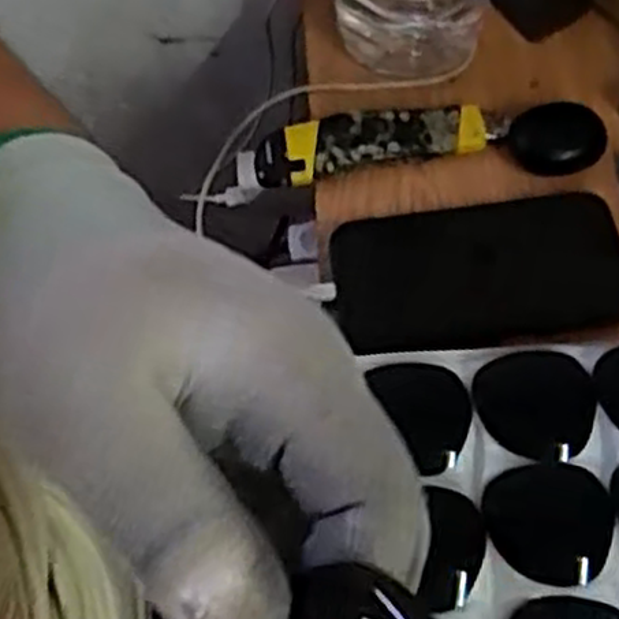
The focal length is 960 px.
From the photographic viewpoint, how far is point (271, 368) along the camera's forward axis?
20.7cm

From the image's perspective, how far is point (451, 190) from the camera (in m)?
0.581

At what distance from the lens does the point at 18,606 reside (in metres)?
0.331

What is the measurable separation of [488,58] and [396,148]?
9.8cm

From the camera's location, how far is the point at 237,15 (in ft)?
2.465

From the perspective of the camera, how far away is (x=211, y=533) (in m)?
0.197

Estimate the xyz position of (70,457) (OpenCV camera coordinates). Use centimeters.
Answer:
(-4.9, 3.0, 20.3)

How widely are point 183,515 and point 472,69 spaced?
1.576ft

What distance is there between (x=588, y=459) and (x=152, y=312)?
27.1cm

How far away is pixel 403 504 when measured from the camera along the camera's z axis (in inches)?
8.47

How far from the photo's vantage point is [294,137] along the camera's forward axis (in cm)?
58.5

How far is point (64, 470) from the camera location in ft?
0.667

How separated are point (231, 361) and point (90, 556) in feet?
0.760

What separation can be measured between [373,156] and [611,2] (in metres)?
0.197

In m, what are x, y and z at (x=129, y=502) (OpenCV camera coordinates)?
(-0.036, 0.038, 0.200)

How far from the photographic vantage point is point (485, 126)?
0.586 m

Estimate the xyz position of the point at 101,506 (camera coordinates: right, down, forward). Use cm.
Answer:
(-4.1, 3.9, 19.9)
